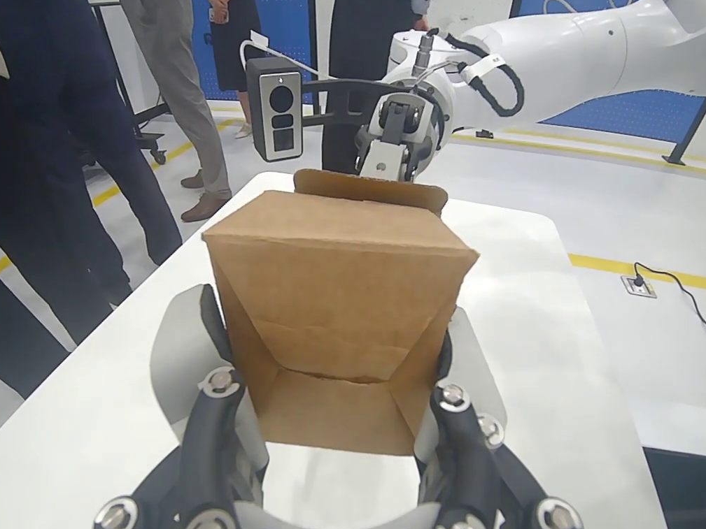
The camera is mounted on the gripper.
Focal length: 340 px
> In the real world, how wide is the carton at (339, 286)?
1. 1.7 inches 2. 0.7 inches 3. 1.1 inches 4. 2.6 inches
4
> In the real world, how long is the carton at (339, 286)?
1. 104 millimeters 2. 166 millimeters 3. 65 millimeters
1
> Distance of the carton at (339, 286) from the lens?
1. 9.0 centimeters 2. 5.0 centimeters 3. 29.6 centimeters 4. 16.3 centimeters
1
